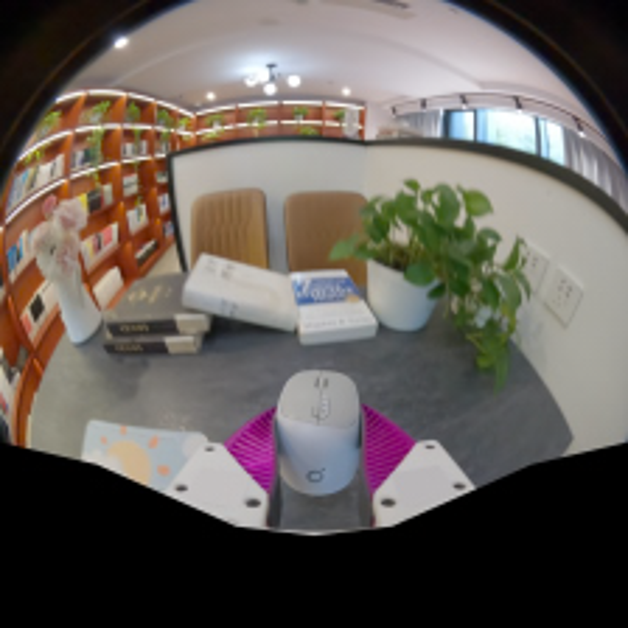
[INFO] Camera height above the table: 11.9 inches
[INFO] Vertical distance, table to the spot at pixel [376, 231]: 7.3 inches
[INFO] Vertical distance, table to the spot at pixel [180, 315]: 2.5 inches
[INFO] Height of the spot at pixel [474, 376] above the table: 0.0 inches
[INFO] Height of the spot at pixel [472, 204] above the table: 10.6 inches
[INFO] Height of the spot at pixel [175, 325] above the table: 1.9 inches
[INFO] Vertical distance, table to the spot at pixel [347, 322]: 1.1 inches
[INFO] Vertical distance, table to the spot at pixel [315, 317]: 1.1 inches
